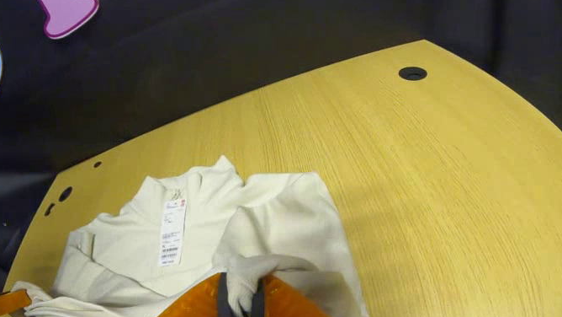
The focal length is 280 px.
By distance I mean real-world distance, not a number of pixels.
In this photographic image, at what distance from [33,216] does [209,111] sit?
2.318 feet

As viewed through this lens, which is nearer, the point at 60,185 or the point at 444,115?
the point at 444,115

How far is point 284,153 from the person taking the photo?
0.40 meters

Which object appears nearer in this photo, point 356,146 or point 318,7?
point 356,146

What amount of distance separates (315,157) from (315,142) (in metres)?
0.03

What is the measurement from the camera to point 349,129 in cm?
38.9

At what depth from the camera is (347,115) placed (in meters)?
0.42

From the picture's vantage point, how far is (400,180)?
0.959 ft

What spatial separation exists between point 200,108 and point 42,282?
1.820 feet

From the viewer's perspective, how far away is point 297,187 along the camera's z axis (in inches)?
12.46

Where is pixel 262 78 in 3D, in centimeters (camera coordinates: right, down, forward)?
(-3.5, -19.4, 55.7)

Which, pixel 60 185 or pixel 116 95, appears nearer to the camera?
pixel 116 95

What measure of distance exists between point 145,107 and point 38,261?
47.3 centimetres

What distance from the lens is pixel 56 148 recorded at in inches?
20.52

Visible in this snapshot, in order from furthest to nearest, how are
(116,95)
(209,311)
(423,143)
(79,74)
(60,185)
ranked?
(60,185)
(116,95)
(79,74)
(423,143)
(209,311)

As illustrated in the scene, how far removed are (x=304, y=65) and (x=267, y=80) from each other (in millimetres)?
90

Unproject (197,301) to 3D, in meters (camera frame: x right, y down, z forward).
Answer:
(-0.034, 0.073, 0.101)

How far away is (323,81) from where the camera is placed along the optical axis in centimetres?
52.2

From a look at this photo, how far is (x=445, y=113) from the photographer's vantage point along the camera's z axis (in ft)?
1.11

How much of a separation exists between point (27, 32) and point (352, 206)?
0.63 m

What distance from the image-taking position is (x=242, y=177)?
390 millimetres

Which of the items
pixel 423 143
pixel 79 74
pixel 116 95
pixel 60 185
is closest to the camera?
pixel 423 143

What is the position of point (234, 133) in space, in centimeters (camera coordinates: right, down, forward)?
(-8.3, -5.1, 47.6)
